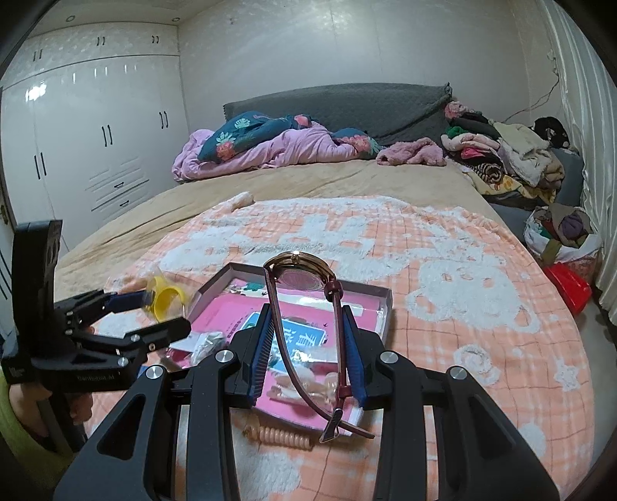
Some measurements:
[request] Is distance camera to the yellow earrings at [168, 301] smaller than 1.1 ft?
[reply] Yes.
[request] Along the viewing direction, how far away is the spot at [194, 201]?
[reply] 3.5 ft.
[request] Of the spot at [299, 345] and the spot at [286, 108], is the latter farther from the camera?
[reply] Yes.
